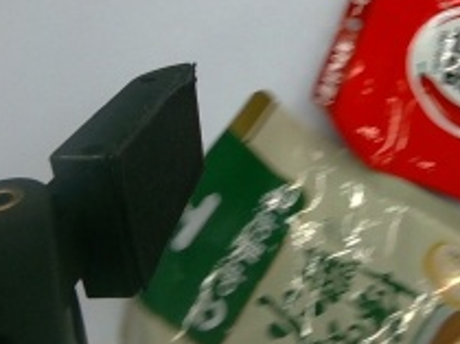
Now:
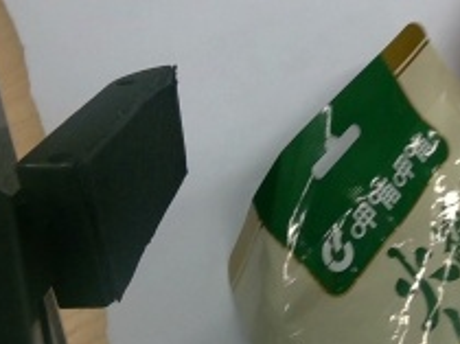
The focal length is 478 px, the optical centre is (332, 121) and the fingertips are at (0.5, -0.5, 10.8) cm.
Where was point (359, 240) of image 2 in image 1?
[228, 297]
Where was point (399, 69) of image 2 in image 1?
[249, 135]
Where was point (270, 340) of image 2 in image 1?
out of view
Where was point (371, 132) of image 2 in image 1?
[230, 197]
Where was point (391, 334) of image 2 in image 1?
out of view
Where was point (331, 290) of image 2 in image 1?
out of view
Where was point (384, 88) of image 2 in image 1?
[237, 155]
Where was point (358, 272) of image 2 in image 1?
[230, 325]
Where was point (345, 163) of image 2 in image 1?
[207, 230]
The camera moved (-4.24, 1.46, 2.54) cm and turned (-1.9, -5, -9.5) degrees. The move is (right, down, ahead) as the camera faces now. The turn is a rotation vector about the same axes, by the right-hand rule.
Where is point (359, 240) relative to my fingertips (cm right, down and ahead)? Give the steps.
Match in image 1: (228, 297)
Lens distortion: small
Corrected for the turn = (228, 297) rotated by (1.9, 5, 9.5) degrees = (246, 261)
Disparity in x = 246 - 359 = -113 px
Pixels from centre = 246 - 332 = -86 px
Depth = (focal length * move right - pixels from centre * move ahead) / disparity = (478 * (-4.24) - (-86) * 2.54) / (-113) = (-2026.72 - (-218.44)) / (-113) = -1808.28 / (-113) = 16.0 cm
Right of the camera = (x - centre x) * depth / focal length = (359 - 332) * 16.0 / 478 = 0.9 cm
Down from the camera = (y - centre y) * depth / focal length = (240 - 121) * 16.0 / 478 = 4.0 cm
Offset = (right, down, depth) - fingertips = (0.9, 4.0, 16.0) - (0.5, -0.5, 10.8) = (0.4, 4.5, 5.2) cm
Between the fingers? no
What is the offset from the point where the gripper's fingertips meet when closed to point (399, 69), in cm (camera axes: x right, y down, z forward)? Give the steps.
Match in image 1: (249, 135)
Lens distortion: small
Corrected for the turn = (249, 135) rotated by (1.9, 5, 9.5) degrees = (291, 109)
Disparity in x = 291 - 399 = -108 px
Pixels from centre = 291 - 332 = -41 px
Depth = (focal length * move right - pixels from centre * move ahead) / disparity = (478 * (-4.24) - (-41) * 2.54) / (-108) = (-2026.72 - (-104.14)) / (-108) = -1922.58 / (-108) = 17.8 cm
Right of the camera = (x - centre x) * depth / focal length = (399 - 332) * 17.8 / 478 = 2.5 cm
Down from the camera = (y - centre y) * depth / focal length = (69 - 121) * 17.8 / 478 = -1.9 cm
Offset = (right, down, depth) - fingertips = (2.5, -1.9, 17.8) - (0.5, -0.5, 10.8) = (2.0, -1.4, 7.0) cm
Between the fingers? no
